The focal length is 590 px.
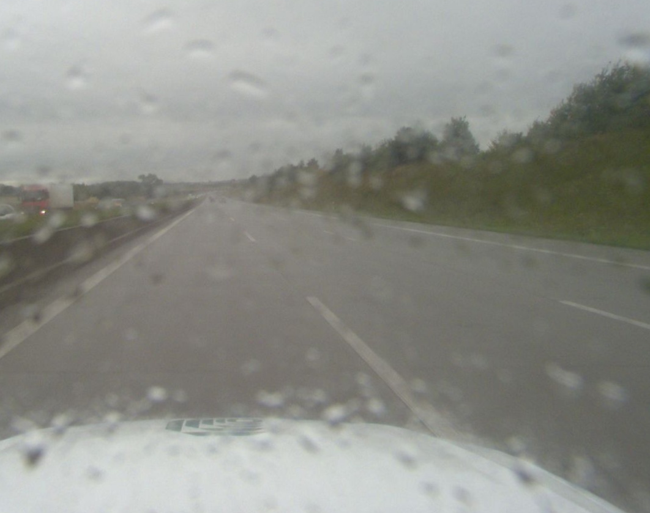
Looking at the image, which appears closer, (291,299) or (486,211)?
(291,299)

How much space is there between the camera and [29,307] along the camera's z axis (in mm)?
7756

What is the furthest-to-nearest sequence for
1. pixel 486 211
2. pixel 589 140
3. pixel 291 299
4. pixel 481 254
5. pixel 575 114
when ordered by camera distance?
1. pixel 575 114
2. pixel 589 140
3. pixel 486 211
4. pixel 481 254
5. pixel 291 299

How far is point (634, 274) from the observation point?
12.5m

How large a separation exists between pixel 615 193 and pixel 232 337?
26.0m

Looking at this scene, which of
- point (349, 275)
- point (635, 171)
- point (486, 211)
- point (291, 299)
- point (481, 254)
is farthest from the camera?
point (486, 211)

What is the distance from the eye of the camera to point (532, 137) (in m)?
51.7

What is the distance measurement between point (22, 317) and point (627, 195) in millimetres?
26999

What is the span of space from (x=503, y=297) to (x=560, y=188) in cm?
2690

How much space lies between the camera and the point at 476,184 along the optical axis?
45.3m

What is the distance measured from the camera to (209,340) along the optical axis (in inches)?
248

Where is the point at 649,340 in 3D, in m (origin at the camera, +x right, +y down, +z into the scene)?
(3.18, 0.80, 7.03)

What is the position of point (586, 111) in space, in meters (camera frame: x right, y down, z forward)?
(17.78, -10.39, 45.95)

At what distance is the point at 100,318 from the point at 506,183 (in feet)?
121

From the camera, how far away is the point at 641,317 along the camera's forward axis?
27.2 feet

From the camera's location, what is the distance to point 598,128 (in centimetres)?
4325

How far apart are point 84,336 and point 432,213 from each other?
31487 millimetres

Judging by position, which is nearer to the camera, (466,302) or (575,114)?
(466,302)

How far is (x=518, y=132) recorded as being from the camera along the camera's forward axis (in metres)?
53.3

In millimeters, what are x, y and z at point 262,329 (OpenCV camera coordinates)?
(-794, 829, 6958)

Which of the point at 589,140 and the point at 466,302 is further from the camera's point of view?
the point at 589,140

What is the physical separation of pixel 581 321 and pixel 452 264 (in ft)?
19.3

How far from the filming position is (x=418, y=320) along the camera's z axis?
7.67m
